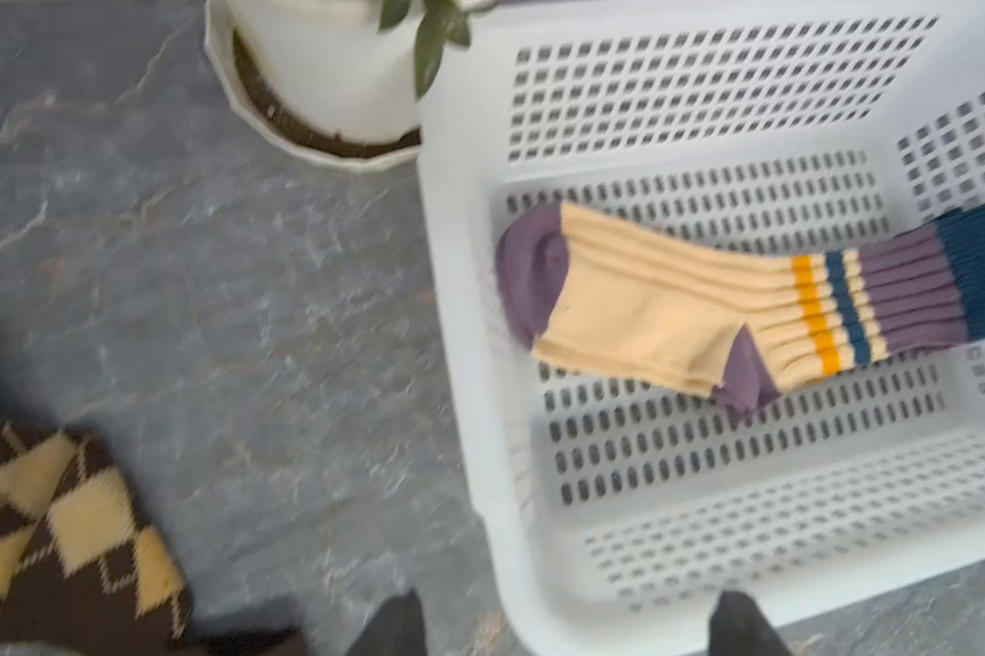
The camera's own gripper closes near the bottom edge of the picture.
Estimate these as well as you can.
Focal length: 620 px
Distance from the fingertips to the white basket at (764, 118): 363mm.
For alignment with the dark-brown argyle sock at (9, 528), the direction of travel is left.
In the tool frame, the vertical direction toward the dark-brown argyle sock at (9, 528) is down.
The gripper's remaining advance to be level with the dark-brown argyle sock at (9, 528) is 142mm.
